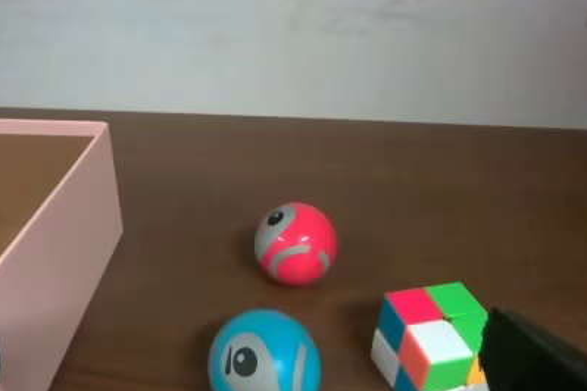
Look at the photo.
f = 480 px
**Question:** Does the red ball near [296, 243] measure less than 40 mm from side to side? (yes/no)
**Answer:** no

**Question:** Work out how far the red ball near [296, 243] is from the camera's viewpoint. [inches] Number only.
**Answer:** 12.9

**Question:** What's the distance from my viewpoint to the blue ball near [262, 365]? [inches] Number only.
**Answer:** 9.1

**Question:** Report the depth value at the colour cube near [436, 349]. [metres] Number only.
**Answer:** 0.242

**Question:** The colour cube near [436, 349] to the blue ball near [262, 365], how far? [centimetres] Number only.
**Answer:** 9.0

